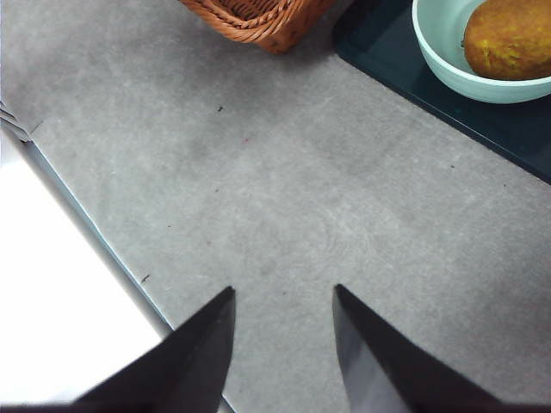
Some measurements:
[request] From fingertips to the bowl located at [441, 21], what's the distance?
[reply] 25.1 centimeters
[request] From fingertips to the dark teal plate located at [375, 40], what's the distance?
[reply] 26.4 centimeters
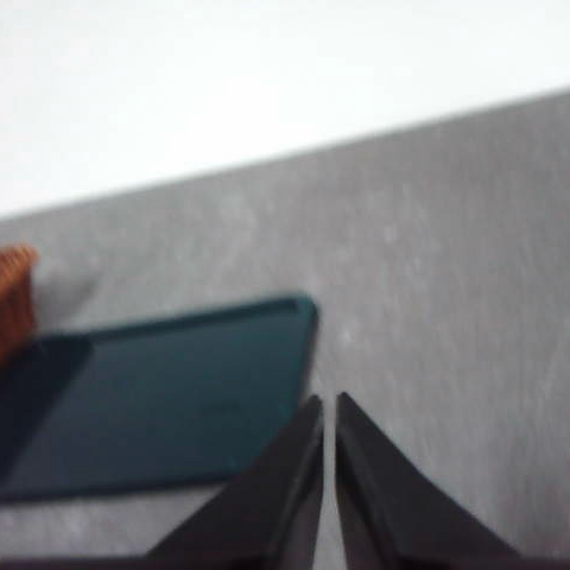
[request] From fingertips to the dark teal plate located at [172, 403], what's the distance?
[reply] 25.2 centimeters
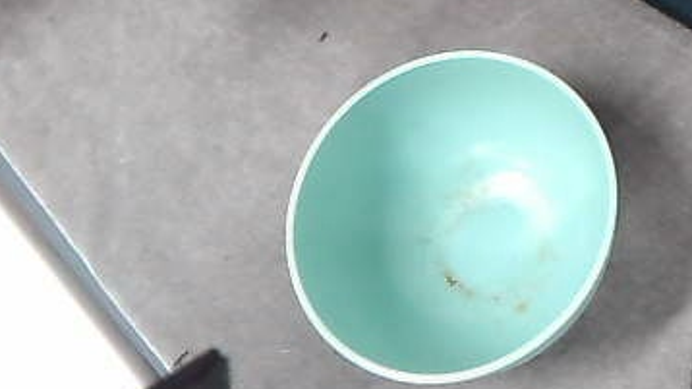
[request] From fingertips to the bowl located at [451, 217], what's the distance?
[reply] 23.3 centimeters
